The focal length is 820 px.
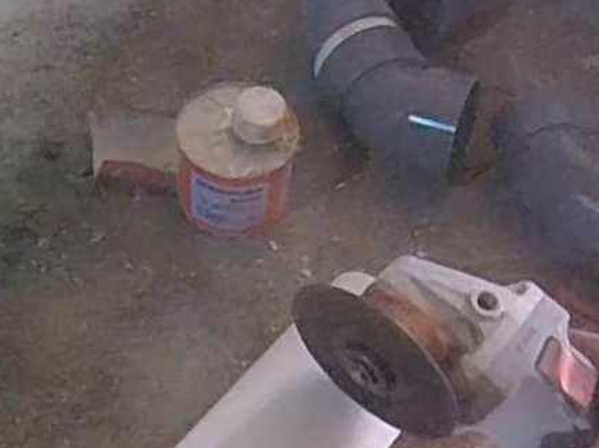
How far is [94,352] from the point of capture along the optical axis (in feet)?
2.157

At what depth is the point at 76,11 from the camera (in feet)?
3.039

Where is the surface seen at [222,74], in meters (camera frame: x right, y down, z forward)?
(-0.079, -0.153, 0.843)

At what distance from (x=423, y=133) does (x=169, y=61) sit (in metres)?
0.285

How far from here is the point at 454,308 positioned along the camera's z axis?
15.28 inches

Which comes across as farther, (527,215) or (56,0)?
(56,0)

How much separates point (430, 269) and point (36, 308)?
1.311ft

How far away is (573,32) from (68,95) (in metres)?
0.553

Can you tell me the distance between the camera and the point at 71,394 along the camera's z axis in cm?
63.4

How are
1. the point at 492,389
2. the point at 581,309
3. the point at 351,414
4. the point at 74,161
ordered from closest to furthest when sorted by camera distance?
the point at 492,389 < the point at 351,414 < the point at 581,309 < the point at 74,161

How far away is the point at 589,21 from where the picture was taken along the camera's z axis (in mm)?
922

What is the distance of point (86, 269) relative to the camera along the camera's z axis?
70.7 centimetres

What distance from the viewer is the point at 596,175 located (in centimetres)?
70.0

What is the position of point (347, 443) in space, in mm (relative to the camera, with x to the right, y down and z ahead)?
(25, 117, 441)

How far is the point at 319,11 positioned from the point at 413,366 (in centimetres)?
53.6

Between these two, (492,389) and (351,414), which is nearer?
(492,389)

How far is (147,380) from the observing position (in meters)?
0.645

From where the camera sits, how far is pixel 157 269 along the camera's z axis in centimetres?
71.6

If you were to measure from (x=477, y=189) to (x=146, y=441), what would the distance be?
363mm

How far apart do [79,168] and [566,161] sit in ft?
1.438

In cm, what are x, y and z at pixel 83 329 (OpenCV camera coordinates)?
(-17.8, 8.7, 67.0)

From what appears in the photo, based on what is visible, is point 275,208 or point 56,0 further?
point 56,0

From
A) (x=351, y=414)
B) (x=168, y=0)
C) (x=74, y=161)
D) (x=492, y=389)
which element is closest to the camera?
(x=492, y=389)
